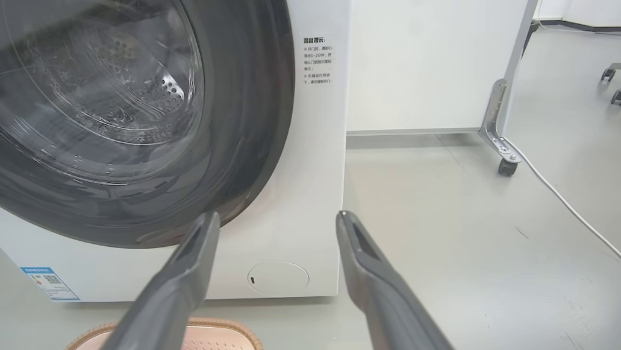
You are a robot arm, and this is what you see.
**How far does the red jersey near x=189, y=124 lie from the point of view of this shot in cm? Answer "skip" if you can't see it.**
skip

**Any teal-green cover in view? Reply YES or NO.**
NO

